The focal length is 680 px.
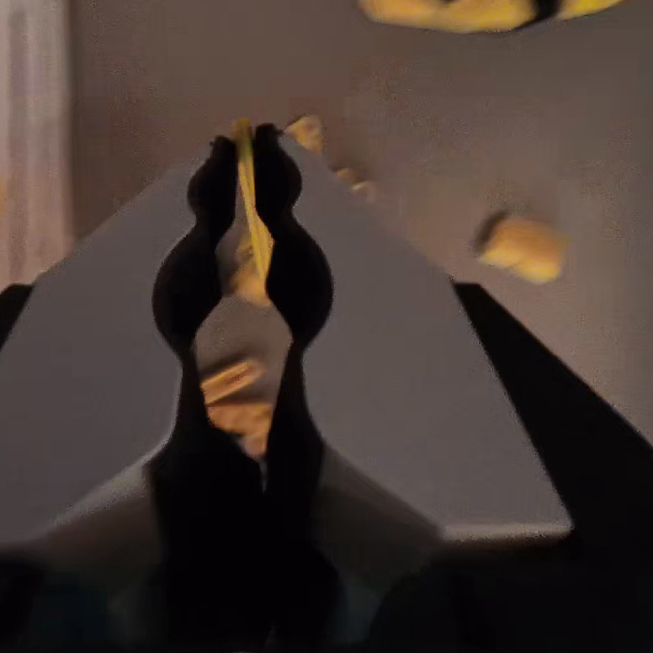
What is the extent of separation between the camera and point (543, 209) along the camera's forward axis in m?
0.242

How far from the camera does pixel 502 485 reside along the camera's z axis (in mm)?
75

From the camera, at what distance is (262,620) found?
0.263 m

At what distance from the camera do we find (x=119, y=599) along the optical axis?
2.92 inches

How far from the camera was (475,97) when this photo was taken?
0.230 metres
